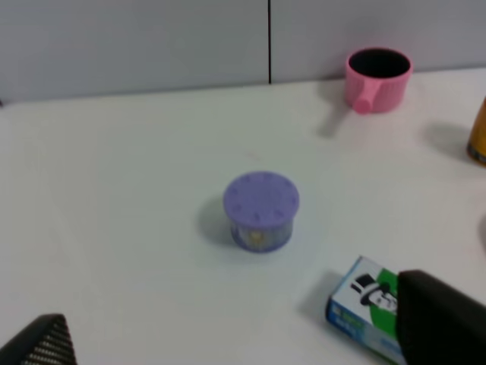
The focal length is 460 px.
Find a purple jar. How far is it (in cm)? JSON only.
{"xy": [261, 211], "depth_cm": 45.8}
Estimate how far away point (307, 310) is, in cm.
43.7
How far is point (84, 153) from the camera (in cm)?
64.2
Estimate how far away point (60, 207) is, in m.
0.566
